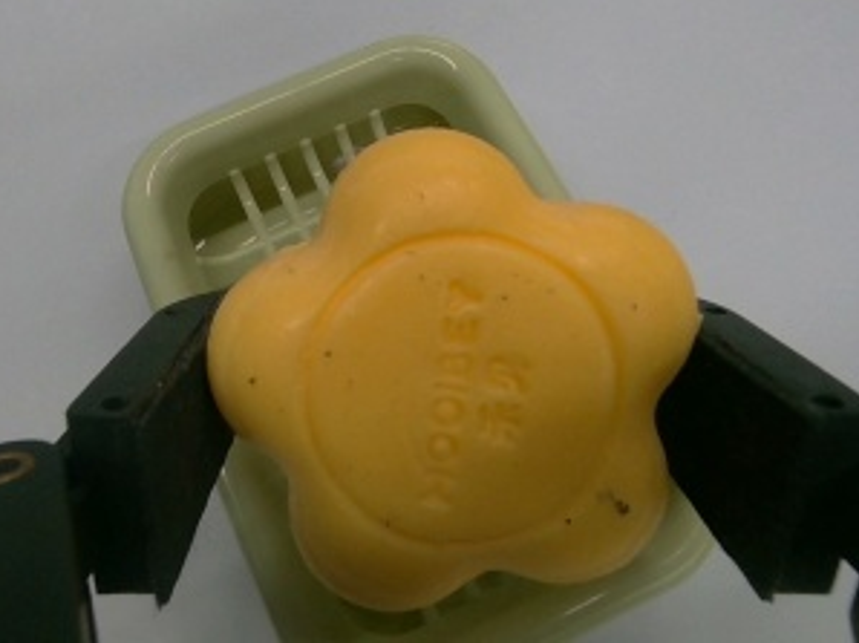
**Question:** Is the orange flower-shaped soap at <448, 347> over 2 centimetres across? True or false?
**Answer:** True.

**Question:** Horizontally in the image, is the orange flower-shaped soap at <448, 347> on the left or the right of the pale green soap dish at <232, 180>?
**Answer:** right

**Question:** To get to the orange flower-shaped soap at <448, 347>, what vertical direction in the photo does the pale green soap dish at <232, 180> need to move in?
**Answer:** down

